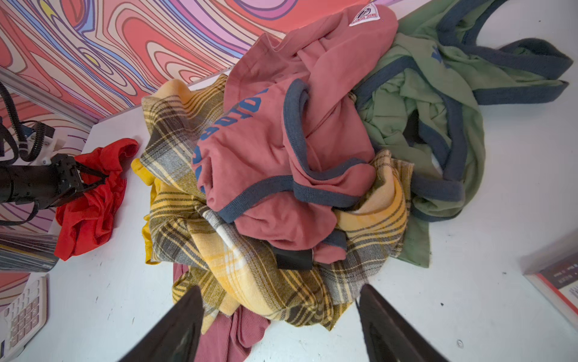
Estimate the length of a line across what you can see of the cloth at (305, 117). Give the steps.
True size ≈ 20.3 cm
Endpoints: (225, 87), (370, 141)
Size in the image = √((370 − 225)² + (141 − 87)²) = 155 px
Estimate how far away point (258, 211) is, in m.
0.20
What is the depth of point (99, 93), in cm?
61.8
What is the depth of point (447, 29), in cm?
24.8
